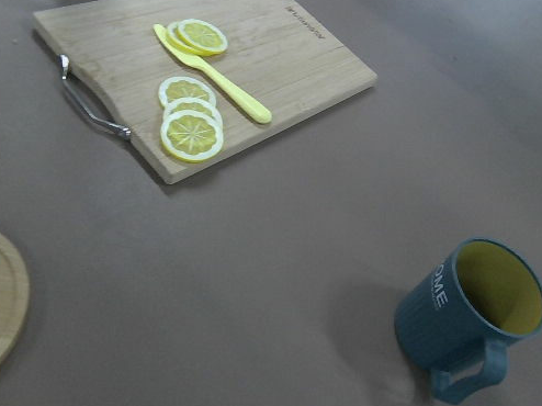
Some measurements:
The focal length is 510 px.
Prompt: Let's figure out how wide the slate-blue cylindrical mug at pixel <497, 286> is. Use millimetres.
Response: 82mm

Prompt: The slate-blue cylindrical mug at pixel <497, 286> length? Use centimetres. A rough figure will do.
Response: 12cm

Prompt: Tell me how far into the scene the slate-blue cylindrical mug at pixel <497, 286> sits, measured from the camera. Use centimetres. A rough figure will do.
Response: 43cm

